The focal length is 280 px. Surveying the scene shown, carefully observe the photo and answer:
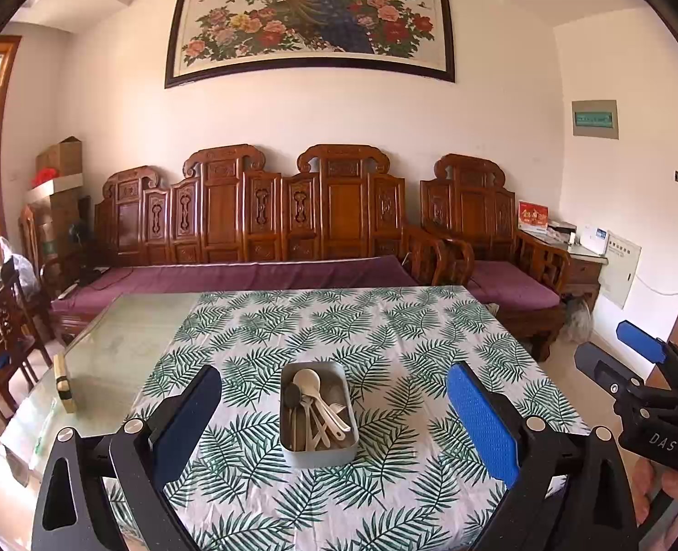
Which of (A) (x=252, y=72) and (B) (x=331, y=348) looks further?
(A) (x=252, y=72)

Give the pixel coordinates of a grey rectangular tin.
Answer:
(318, 447)

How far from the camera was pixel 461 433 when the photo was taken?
424 millimetres

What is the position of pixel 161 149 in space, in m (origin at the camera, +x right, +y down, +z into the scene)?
(-1.120, -0.814, 1.403)

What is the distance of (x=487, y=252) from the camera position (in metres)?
1.64

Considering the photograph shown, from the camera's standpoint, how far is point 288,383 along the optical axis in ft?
1.74

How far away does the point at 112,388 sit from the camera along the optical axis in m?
0.46

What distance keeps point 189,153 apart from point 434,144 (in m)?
1.50

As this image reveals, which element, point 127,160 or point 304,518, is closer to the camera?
point 304,518

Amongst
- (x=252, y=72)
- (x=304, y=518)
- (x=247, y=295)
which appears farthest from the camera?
(x=252, y=72)

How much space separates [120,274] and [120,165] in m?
0.77

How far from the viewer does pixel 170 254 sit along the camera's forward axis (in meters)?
1.52

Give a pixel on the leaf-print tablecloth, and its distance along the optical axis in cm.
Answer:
[381,341], 70.0 cm

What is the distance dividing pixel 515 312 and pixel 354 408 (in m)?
1.00

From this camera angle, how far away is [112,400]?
1.407ft

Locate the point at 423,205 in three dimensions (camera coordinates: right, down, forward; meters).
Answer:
(0.505, -0.420, 1.590)

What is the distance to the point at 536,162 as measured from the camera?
156.3 cm

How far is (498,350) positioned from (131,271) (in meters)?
1.90

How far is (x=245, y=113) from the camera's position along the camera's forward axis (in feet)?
4.57
